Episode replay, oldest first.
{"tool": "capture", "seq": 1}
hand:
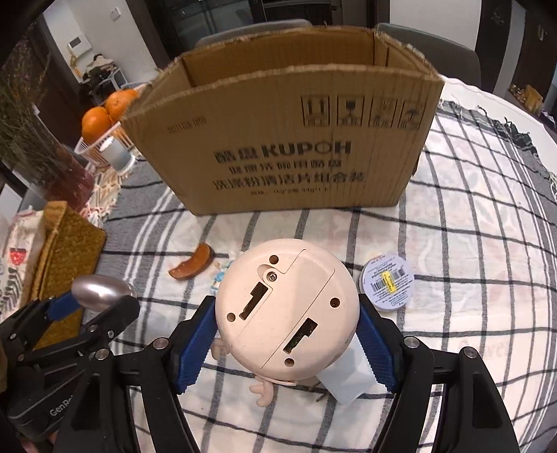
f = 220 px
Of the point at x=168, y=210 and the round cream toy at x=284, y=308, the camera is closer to the round cream toy at x=284, y=308.
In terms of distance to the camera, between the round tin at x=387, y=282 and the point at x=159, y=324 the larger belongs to the point at x=159, y=324.
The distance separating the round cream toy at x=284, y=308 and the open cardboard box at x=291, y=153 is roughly 11 centimetres.
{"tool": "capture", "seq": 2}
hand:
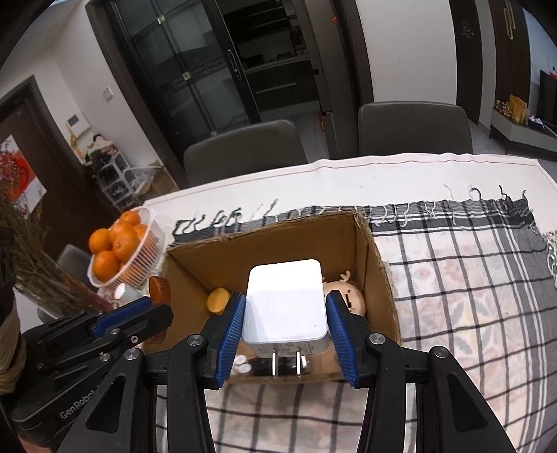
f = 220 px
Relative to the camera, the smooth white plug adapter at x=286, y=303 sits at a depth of 11 centimetres.
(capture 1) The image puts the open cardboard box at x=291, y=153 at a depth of 16 centimetres.
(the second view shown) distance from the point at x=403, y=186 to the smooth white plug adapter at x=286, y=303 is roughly 42 centimetres
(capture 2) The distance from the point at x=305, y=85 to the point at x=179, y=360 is 330 centimetres.
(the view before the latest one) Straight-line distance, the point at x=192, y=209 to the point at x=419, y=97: 24 centimetres.
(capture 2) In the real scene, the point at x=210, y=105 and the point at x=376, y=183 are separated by 133 centimetres, point to point.
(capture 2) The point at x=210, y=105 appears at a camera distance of 132 centimetres.
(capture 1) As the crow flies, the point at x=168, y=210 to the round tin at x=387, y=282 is 27 centimetres.
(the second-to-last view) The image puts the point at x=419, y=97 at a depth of 10 centimetres.
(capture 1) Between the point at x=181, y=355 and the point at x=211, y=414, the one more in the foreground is the point at x=181, y=355.
